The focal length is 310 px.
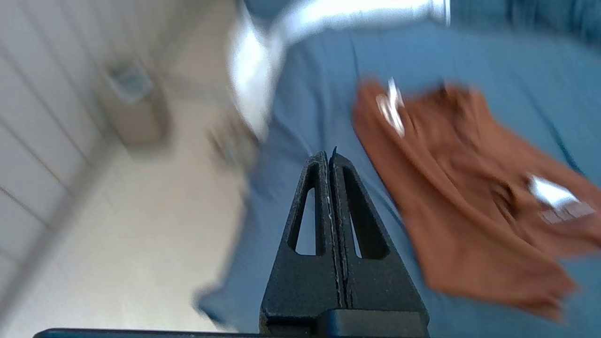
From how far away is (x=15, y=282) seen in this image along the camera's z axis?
1000 mm

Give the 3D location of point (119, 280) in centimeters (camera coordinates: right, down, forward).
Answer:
(-62.9, 37.4, 104.7)

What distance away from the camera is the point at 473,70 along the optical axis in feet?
2.577

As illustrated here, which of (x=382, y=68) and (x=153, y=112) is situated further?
(x=153, y=112)

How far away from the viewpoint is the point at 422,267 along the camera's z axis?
438 millimetres

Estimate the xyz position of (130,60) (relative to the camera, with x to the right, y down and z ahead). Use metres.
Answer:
(-0.691, -0.455, 1.224)

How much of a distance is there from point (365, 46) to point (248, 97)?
0.404 meters

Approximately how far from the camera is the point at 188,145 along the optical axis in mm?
1413

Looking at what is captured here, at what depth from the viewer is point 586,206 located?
1.726 ft

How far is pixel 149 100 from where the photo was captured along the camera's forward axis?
1.112m

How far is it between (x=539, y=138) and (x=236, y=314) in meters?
0.712

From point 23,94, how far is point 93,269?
607mm

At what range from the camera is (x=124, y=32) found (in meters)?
1.261

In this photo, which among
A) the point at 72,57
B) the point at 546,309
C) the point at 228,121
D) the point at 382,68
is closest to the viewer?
the point at 546,309

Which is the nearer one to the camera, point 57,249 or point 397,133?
point 397,133

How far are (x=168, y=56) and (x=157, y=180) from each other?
783 millimetres

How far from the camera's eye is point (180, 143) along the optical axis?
141.5cm

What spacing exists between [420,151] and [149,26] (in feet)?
4.712

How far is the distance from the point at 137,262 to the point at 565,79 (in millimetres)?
1439

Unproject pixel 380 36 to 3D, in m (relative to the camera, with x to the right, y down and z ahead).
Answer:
(0.212, -0.364, 0.814)

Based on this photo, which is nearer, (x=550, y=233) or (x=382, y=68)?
(x=550, y=233)

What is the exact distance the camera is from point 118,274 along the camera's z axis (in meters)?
1.060

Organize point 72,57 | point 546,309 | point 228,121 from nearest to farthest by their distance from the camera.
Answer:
point 546,309 < point 72,57 < point 228,121
